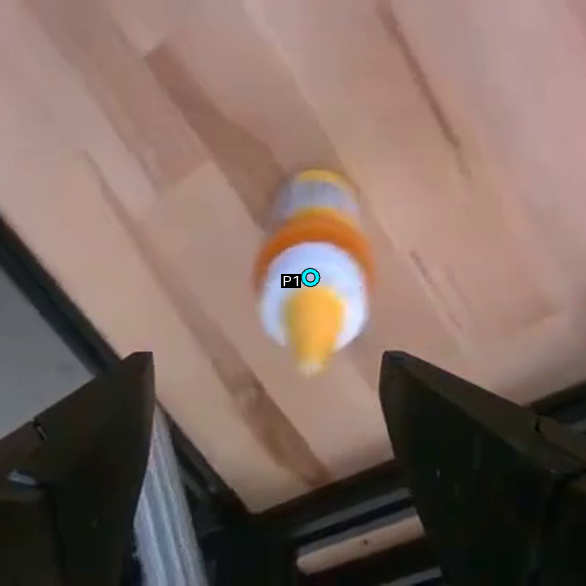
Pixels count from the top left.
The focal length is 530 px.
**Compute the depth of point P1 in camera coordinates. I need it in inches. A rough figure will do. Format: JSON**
{"value_in": 5}

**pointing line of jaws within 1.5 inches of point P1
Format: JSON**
{"value": true}

